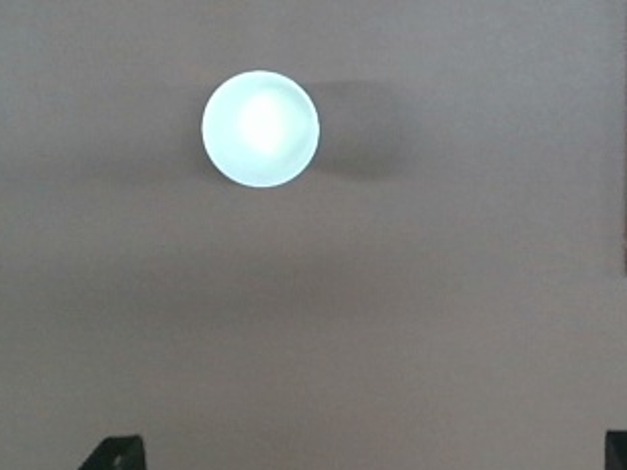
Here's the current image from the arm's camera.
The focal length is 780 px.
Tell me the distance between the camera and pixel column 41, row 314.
around 64.5 cm
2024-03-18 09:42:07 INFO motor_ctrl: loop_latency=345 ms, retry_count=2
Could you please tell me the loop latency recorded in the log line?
The loop latency recorded is 345 ms.
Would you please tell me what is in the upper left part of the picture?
It is a smooth, round, whitish object with a faint blue-green tint.
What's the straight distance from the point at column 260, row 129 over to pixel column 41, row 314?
around 25.3 cm
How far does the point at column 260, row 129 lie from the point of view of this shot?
around 51.5 cm
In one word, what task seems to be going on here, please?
Grasping
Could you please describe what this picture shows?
A bright, pale round object sits on a plain grey-brown surface, with dark gripper tips just visible at the bottom corners.
